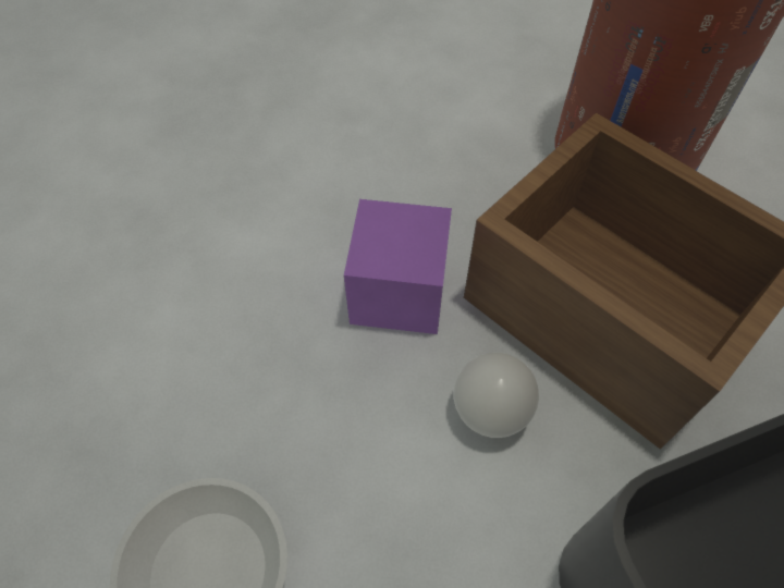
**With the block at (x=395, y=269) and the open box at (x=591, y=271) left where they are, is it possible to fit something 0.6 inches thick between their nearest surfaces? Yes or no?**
No

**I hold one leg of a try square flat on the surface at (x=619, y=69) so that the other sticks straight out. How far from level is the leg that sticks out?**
0 deg

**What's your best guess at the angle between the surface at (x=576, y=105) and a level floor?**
90 deg

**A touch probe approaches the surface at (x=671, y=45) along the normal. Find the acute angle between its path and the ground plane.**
0 deg

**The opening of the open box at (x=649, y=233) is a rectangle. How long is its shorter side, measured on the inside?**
2.3 inches

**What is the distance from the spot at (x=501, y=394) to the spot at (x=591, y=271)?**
3.2 inches

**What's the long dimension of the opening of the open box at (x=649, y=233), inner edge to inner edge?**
3.2 inches

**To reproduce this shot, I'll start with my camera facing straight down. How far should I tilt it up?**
32 deg

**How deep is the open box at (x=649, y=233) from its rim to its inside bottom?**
1.8 inches

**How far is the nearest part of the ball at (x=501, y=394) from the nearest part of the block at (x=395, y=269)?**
0.9 inches

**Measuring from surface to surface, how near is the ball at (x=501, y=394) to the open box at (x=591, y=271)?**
0.6 inches

